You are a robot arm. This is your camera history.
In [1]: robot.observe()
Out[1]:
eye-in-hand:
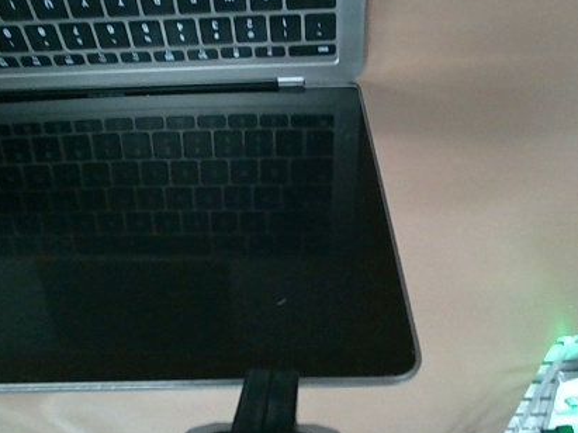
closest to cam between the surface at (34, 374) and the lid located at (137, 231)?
surface at (34, 374)

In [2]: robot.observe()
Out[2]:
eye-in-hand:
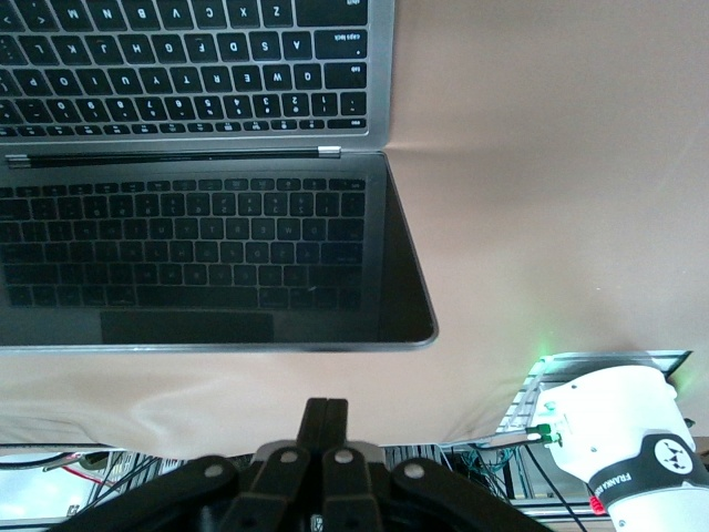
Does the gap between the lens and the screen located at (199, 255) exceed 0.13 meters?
Yes

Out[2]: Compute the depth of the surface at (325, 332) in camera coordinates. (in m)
0.174

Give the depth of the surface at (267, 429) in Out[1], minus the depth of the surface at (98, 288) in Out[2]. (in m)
-0.073

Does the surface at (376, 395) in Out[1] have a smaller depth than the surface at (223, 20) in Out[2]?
No

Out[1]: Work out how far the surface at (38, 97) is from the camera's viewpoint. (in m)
0.320

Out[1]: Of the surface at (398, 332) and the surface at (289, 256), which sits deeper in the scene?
surface at (289, 256)

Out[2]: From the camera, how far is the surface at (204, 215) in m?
0.246

